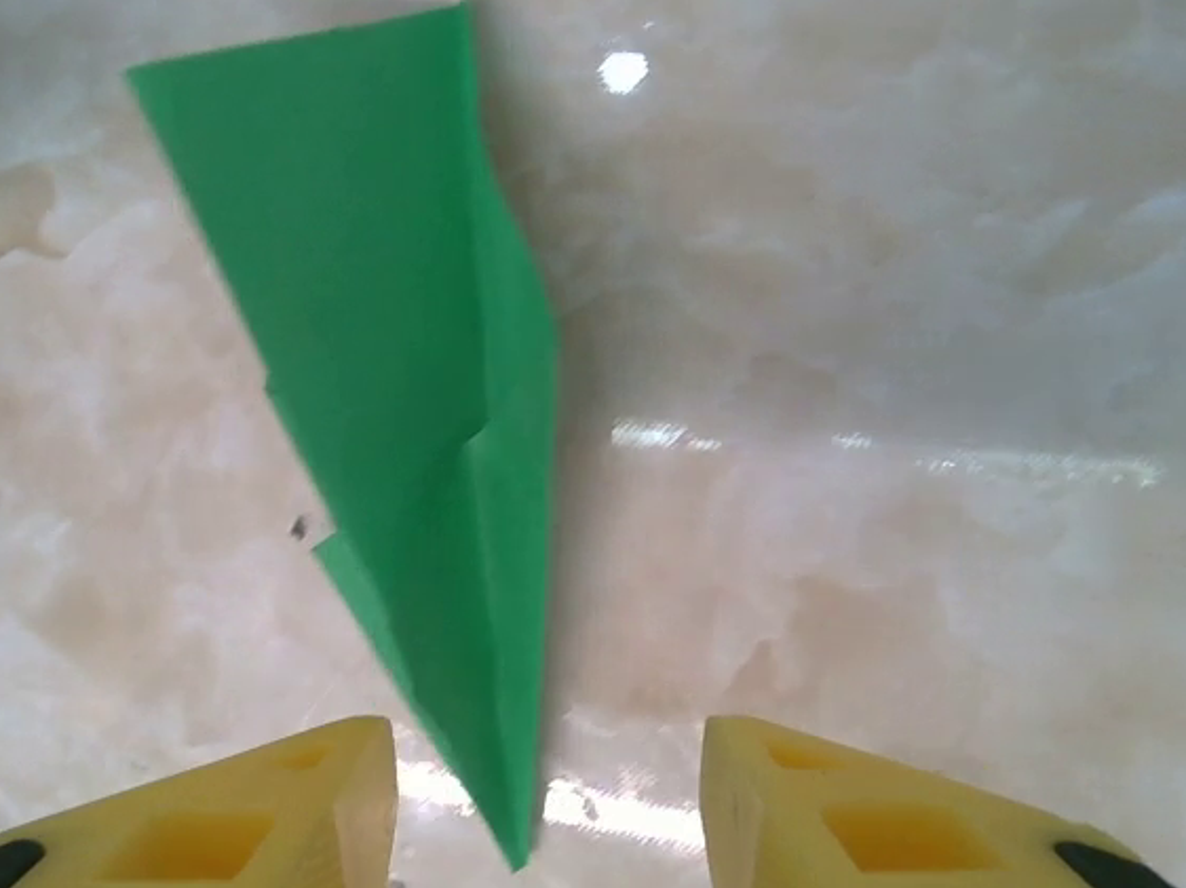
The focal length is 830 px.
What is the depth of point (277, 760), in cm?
7.9
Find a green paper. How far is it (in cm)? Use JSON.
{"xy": [326, 152], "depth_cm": 16.9}
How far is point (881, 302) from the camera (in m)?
0.177
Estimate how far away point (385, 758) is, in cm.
9.0
